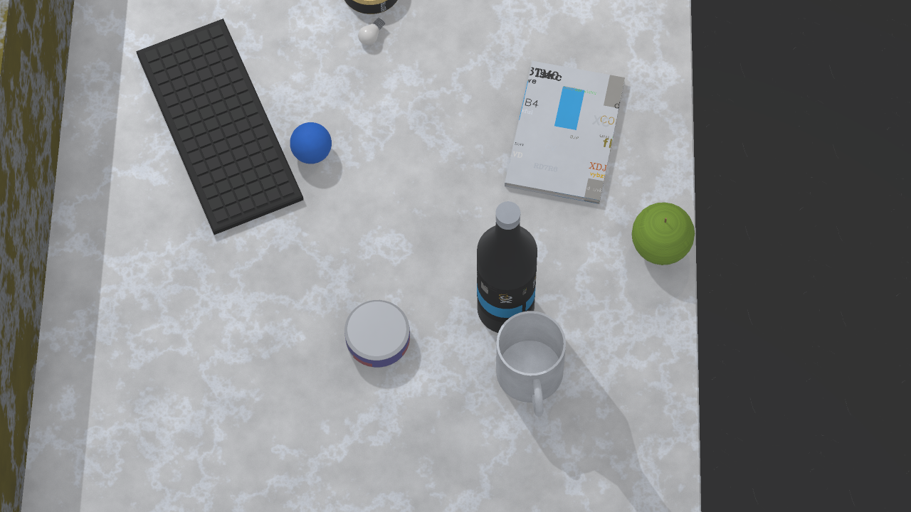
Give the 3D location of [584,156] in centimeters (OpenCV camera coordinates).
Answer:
(17.5, -13.6, 309.4)

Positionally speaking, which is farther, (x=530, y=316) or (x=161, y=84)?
(x=161, y=84)

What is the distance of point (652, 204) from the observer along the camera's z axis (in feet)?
9.903

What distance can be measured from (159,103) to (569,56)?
1.877ft

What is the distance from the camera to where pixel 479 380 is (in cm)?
297.9

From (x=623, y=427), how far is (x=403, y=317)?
1.048ft

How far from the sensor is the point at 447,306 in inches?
118.96

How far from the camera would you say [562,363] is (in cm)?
290.8

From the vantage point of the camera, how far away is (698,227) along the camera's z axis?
12.288 feet

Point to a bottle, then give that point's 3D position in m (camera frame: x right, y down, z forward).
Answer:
(505, 269), at (0.062, 0.016, 2.823)

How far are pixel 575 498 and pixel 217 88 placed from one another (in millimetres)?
760

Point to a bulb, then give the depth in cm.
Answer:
[371, 32], 315.9 cm

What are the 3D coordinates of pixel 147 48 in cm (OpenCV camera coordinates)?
(-42.8, -28.8, 316.6)

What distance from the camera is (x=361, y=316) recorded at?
2979 mm

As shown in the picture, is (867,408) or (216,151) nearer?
(216,151)

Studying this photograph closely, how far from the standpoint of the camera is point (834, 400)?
11.883ft

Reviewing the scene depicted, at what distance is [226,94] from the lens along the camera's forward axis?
3133 mm

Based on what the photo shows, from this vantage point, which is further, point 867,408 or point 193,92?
point 867,408

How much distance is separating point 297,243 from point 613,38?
0.533m
